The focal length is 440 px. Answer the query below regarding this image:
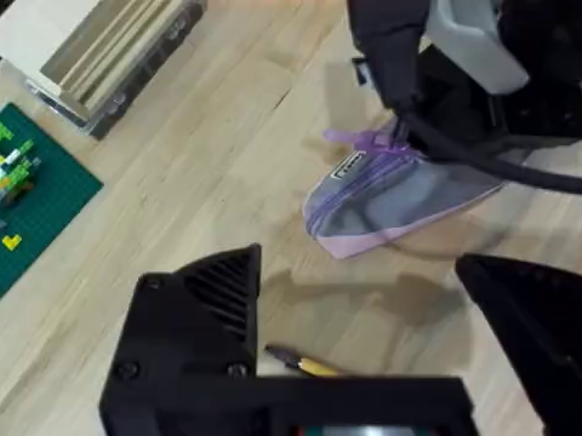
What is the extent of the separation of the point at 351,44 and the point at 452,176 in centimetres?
19.8

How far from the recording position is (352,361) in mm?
397

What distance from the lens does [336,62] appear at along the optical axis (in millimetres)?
470

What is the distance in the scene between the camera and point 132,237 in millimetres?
439

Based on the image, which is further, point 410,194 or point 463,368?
point 463,368

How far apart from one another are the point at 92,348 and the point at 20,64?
10.88 inches

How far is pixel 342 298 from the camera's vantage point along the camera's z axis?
16.18 inches

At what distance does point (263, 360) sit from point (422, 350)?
141 millimetres

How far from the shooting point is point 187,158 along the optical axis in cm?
45.6

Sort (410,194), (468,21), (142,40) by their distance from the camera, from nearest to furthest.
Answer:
(468,21)
(410,194)
(142,40)

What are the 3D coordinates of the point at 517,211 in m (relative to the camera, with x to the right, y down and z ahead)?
(0.206, -0.006, 0.419)

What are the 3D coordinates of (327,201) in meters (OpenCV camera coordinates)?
(0.031, -0.014, 0.372)

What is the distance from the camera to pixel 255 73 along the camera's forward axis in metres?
0.474

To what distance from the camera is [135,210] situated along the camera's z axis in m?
0.447

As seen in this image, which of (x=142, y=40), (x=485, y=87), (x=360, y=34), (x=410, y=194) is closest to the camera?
(x=360, y=34)

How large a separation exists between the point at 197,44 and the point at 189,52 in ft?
0.042

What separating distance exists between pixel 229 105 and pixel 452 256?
0.267 meters

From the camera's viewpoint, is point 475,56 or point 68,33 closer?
point 475,56

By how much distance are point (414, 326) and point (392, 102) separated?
281mm

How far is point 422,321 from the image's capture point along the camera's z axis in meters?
0.402

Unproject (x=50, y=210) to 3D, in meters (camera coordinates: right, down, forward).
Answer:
(-0.255, -0.008, 0.452)

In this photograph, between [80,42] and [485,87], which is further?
[80,42]

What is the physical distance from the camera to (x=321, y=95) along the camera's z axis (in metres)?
0.462
